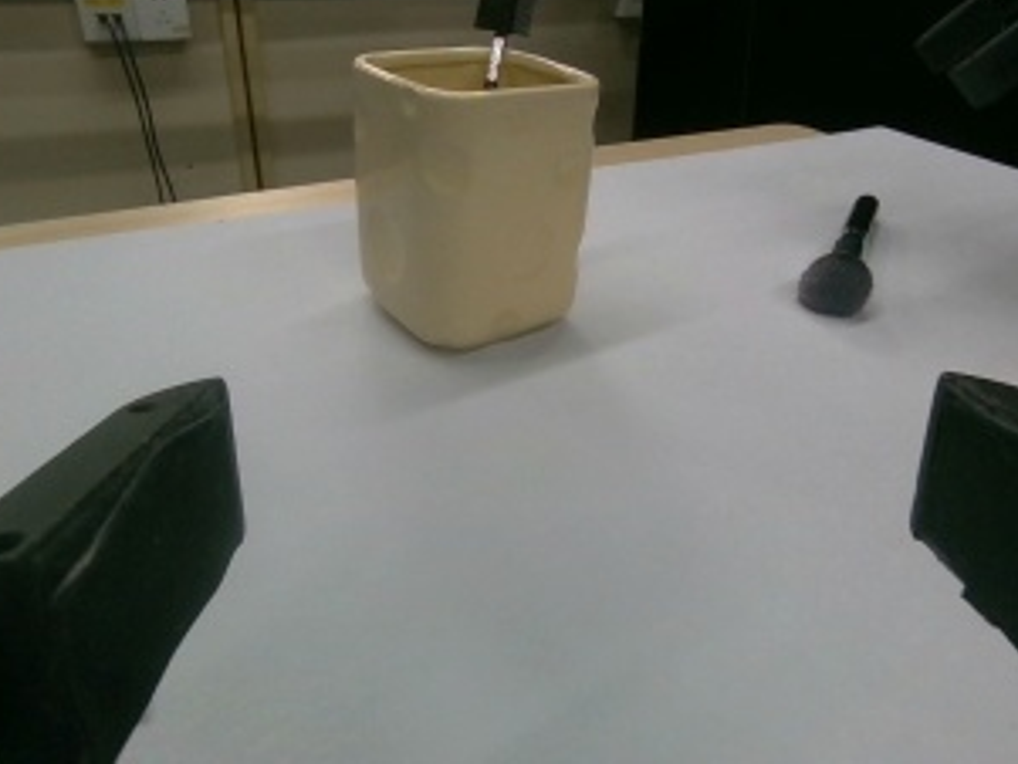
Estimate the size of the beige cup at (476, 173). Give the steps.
Real span ≈ 13.5 cm
Endpoints: (476, 49), (476, 346)
Span in pixels = 346 − 49 = 297 px
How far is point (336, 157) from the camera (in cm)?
159.4
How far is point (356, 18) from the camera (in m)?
1.475
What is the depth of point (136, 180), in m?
1.363
